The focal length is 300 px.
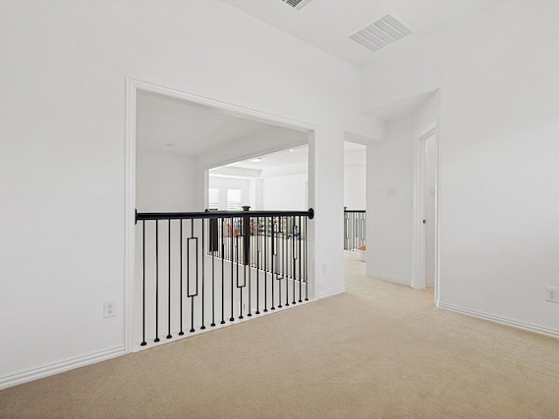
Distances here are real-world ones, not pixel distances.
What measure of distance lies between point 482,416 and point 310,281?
2.10 m

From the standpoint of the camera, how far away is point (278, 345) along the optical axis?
226 cm

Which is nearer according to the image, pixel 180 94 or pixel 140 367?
pixel 140 367

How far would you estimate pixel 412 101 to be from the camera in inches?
142

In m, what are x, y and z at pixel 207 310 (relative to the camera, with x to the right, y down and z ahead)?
(-1.23, 1.74, 5.13)

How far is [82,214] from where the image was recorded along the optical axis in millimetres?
1991

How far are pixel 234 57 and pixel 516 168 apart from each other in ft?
8.97

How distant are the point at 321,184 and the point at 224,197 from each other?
30.5 feet

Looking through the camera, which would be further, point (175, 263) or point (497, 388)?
point (175, 263)

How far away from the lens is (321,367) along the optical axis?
6.32ft

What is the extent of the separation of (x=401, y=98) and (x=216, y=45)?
2.21 m

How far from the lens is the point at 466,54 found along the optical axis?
9.67 ft

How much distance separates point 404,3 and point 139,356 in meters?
3.63

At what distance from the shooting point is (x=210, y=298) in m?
5.34

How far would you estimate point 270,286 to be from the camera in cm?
496

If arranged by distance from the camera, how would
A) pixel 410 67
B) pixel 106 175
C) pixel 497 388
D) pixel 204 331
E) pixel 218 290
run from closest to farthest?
pixel 497 388
pixel 106 175
pixel 204 331
pixel 410 67
pixel 218 290

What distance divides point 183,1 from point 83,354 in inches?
108

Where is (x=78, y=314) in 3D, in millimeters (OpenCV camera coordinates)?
(-1316, 688, 1971)

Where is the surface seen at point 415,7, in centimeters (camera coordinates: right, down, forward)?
(126, -187, 274)

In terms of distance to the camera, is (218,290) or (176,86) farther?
(218,290)

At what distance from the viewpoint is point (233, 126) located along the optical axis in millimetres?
5107

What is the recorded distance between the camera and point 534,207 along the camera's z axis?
2507 millimetres

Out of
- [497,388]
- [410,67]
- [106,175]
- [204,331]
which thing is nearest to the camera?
[497,388]
